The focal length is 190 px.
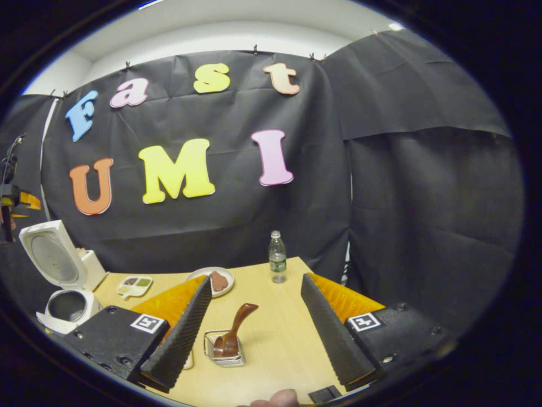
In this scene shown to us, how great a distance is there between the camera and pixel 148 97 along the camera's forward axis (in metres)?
0.65

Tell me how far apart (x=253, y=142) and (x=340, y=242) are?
806mm

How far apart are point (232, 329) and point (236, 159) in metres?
0.77

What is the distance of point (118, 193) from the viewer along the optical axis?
0.66 metres

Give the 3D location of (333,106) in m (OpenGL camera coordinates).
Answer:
(0.400, 0.666, -0.917)

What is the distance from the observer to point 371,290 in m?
0.81

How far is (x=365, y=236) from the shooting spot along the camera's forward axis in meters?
0.89

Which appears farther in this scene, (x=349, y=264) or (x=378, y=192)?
(x=349, y=264)

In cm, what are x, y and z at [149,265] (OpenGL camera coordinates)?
(-60.7, -35.8, -72.3)

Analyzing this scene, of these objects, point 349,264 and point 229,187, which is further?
point 349,264

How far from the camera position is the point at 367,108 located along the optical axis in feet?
2.37

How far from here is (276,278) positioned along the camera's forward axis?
60.4 centimetres

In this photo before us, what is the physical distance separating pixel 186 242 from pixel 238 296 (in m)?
0.41

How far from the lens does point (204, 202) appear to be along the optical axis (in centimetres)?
80.1

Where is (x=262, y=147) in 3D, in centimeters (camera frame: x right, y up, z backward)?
(-3.9, 31.0, -85.6)

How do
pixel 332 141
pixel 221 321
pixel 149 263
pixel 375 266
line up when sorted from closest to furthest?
1. pixel 221 321
2. pixel 149 263
3. pixel 375 266
4. pixel 332 141

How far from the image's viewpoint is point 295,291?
0.54 m

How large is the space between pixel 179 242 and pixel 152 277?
0.791ft

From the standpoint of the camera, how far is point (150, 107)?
0.67 meters

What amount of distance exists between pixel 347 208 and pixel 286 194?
38.0 cm

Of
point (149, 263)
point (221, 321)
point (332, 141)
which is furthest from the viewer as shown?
point (332, 141)

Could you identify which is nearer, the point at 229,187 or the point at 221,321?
the point at 221,321

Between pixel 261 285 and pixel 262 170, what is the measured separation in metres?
0.58
